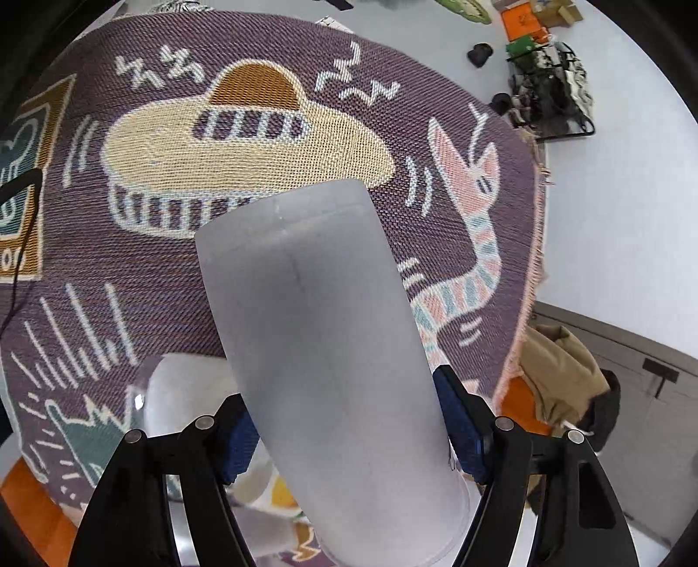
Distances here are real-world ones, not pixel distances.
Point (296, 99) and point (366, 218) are 159 millimeters apart.
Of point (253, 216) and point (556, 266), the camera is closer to point (253, 216).
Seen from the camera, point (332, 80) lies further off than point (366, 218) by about 79 millimeters.
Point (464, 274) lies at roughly 267 millimeters from the camera.
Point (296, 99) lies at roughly 167 millimeters from the camera.
